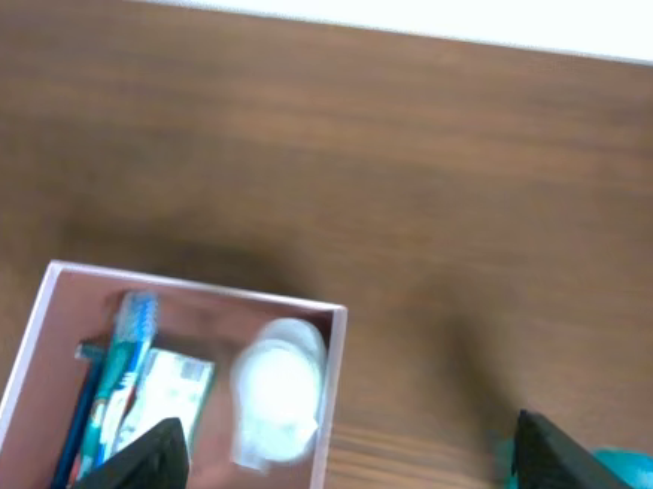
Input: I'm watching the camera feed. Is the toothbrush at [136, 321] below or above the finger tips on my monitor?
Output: Above.
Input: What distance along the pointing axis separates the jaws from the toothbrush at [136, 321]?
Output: 22.9 cm.
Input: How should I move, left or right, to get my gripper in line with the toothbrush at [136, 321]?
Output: Left.
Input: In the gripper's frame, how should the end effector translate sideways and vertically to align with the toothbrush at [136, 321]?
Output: 14.4 cm to the left, 11.0 cm down.
